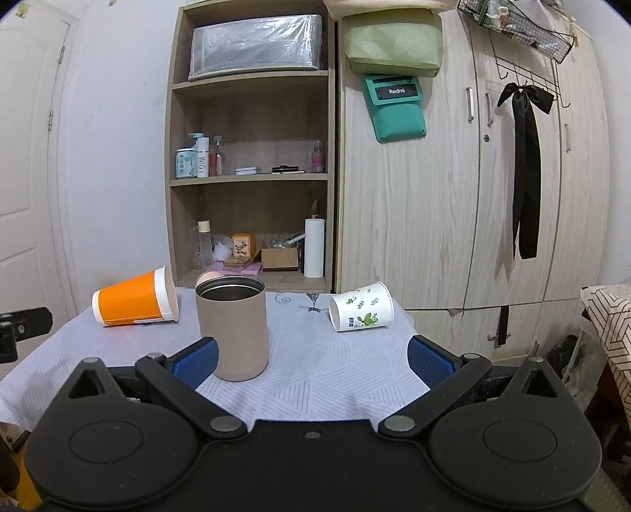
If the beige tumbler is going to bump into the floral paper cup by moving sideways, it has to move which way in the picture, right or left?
Right

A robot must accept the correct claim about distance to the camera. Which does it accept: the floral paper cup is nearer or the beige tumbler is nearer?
The beige tumbler is nearer

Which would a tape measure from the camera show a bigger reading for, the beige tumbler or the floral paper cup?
The floral paper cup

